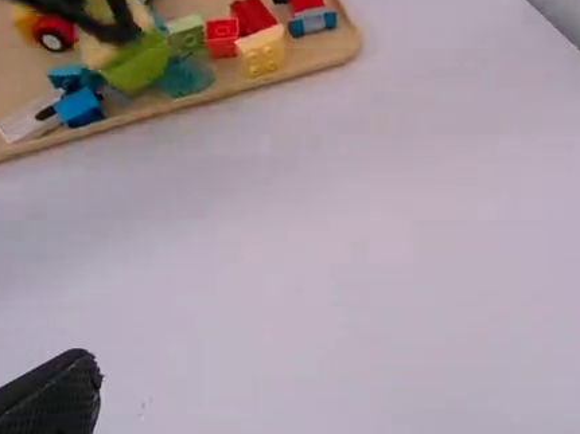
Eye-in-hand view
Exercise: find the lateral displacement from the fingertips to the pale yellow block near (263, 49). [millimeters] left by 81
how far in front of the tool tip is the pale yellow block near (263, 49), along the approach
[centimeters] 41.2
